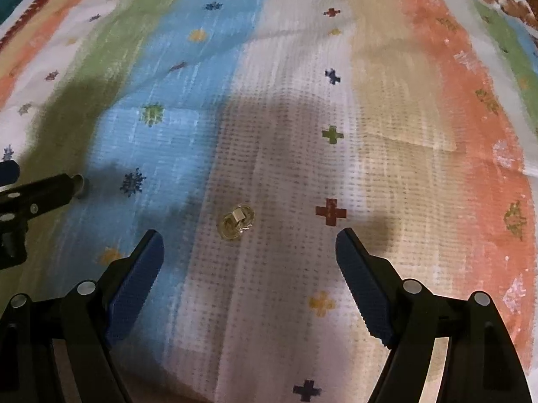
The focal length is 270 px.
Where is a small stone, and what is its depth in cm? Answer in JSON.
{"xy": [235, 226], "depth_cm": 16.4}
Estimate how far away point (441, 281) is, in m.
0.137
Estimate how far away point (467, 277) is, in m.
0.136
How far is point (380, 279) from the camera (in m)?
0.078
